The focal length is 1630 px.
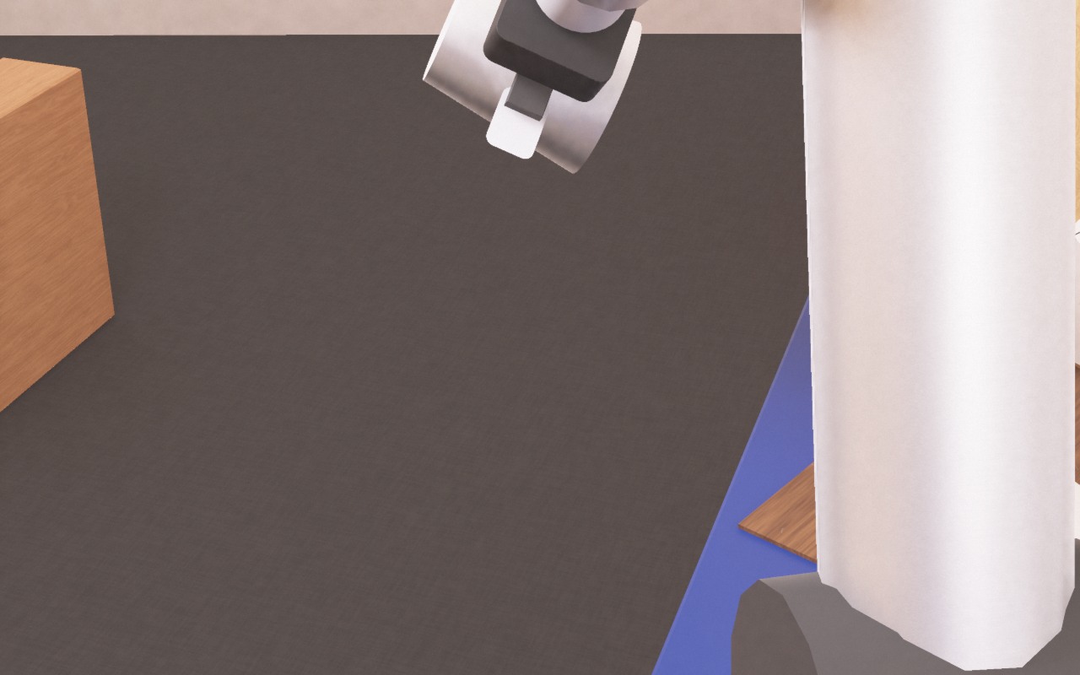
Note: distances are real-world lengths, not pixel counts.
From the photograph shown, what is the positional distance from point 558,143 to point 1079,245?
0.303 metres

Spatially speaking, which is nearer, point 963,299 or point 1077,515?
point 963,299

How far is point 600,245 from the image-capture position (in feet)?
10.185

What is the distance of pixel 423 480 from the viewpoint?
2421 millimetres

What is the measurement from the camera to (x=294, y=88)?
3.798 m

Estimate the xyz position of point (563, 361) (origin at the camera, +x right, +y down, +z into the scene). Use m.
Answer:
(0.039, 0.040, 2.726)

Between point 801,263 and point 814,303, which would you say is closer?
point 814,303

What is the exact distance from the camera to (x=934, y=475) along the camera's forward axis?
0.368m

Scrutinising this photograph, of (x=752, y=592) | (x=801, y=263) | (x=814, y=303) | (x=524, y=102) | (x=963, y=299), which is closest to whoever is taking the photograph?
(x=963, y=299)

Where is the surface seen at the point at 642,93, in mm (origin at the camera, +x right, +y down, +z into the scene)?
(238, -568, 3791)

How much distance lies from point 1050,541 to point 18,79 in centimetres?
242.7

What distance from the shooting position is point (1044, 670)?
377 millimetres

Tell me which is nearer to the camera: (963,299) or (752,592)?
(963,299)

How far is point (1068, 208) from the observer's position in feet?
1.215

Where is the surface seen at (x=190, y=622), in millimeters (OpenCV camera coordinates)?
(-458, 373, 2136)

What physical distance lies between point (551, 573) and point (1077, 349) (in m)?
1.376

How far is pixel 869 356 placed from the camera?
370mm

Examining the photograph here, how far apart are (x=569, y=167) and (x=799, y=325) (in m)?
0.206

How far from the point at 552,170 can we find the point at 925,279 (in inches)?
120.69

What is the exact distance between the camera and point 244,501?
7.778 feet

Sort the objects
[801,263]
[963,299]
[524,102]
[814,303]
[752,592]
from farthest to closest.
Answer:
[801,263], [524,102], [752,592], [814,303], [963,299]

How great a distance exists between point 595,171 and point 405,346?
2.650 feet

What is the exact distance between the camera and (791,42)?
4.101 meters
